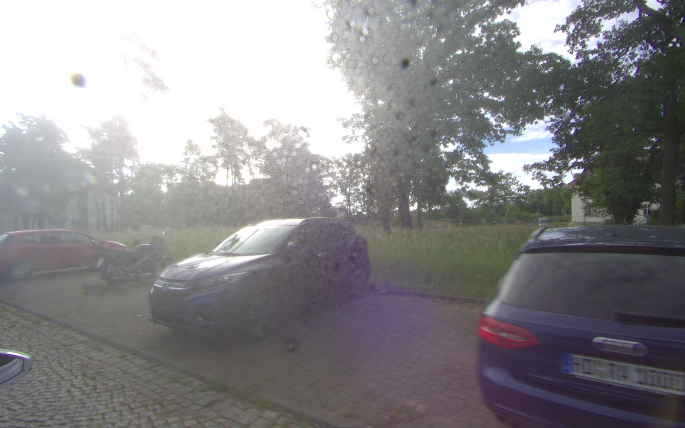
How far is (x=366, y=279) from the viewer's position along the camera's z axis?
704 centimetres

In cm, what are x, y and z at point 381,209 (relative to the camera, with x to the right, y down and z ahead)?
(273, -76, 2474)

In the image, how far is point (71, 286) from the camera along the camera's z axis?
30.1ft

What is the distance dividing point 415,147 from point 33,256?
26.6m

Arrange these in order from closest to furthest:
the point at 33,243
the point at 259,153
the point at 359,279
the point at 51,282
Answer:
the point at 359,279 < the point at 51,282 < the point at 33,243 < the point at 259,153

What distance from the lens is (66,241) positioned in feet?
37.7

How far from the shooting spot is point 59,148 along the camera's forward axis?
53.9 m

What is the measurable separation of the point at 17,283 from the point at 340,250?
10.1 meters

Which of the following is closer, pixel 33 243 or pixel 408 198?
pixel 33 243

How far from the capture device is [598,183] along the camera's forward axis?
42.0 metres

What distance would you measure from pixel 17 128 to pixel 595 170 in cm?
7963

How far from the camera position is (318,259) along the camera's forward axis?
5.74 metres

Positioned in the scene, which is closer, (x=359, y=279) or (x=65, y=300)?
(x=359, y=279)

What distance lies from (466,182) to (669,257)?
31799 mm

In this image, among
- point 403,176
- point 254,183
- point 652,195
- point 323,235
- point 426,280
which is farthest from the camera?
point 254,183

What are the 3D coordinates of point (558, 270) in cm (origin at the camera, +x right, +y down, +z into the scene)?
(164, 36, 267)

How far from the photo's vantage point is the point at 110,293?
813 centimetres

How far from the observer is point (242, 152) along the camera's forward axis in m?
59.7

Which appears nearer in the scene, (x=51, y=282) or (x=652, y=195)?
(x=51, y=282)

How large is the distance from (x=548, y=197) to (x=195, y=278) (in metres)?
17.3

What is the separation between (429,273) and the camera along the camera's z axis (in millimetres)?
7515

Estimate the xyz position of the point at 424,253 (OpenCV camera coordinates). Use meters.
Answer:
(1.93, 0.75, 8.36)

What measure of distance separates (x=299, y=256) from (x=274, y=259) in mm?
540
